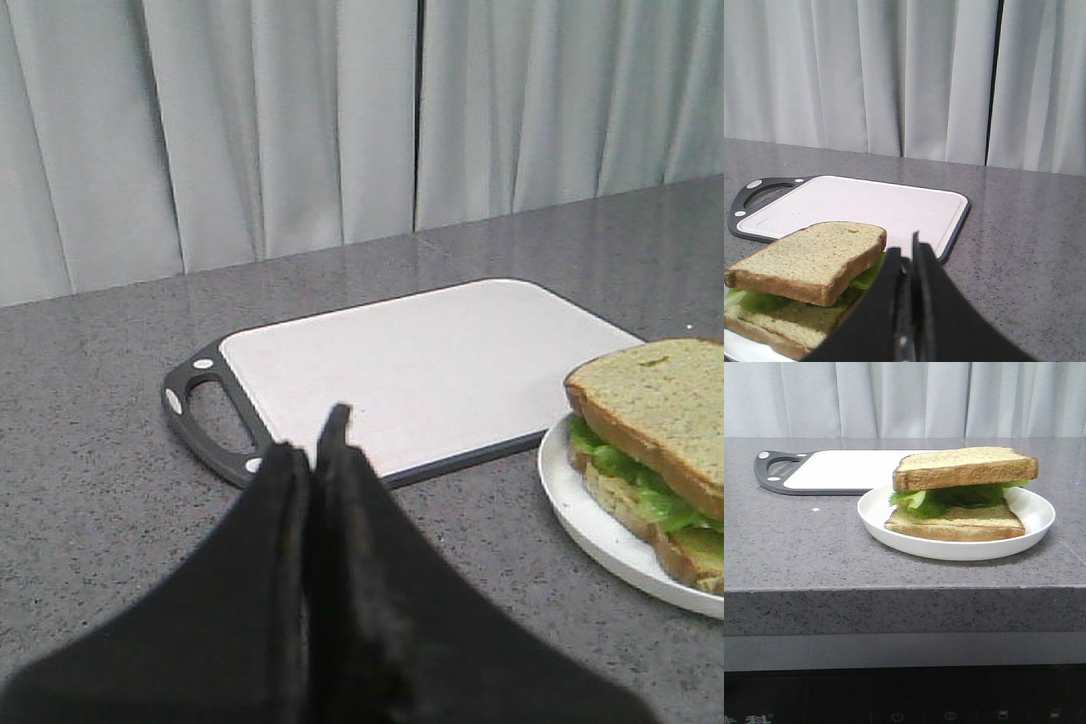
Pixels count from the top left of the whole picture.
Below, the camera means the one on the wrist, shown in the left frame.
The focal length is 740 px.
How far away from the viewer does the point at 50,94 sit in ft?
2.115

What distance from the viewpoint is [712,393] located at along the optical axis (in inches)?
15.96

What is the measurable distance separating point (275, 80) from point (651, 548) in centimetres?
55.8

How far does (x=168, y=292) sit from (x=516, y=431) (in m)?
0.405

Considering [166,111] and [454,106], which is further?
[454,106]

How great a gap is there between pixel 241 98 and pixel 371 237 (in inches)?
8.64

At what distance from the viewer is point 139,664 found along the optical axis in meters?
0.060

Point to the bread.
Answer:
[698,415]

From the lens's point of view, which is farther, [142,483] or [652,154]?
[652,154]

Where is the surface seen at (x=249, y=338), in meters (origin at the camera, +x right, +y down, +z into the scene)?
(-0.095, -0.020, 0.617)

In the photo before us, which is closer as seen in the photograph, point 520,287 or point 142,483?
point 142,483

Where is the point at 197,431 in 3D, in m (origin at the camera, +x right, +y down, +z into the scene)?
(-0.107, 0.045, 0.476)

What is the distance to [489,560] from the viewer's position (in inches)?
15.35

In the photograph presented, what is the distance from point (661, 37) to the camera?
91.2cm

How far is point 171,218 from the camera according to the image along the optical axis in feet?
2.451

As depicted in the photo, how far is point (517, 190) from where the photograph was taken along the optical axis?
3.027 ft

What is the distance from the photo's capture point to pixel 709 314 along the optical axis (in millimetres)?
647

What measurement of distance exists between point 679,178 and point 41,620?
952 millimetres
